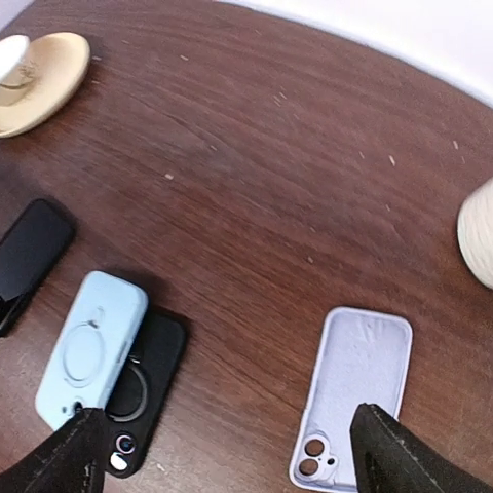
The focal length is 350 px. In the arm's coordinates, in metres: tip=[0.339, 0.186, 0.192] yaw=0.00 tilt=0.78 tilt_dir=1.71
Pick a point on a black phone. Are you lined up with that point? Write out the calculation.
Black phone: pixel (39, 236)
Where the gripper would land if lowered vertically: (260, 391)
Offset right in the image ≈ -0.220 m
Offset up in the image ≈ 0.145 m
Image right, in the arm's axes = (cos(yaw), sin(yaw)) = (cos(0.00), sin(0.00)) = (1.000, 0.000)
Image up, in the arm's axes = (-sin(yaw), cos(yaw)) = (0.000, 1.000)
Move = offset right * image right + offset up * image up = -0.220 * (1.000, 0.000) + 0.145 * (0.000, 1.000) = (-0.220, 0.145) m
Goal = tip + move = (0.339, 0.186) + (-0.220, 0.145) = (0.119, 0.331) m
Distance to move = sqrt((-0.220)^2 + 0.145^2) = 0.263 m
Lined up (within 0.02 m)? 0.263 >= 0.02, so no
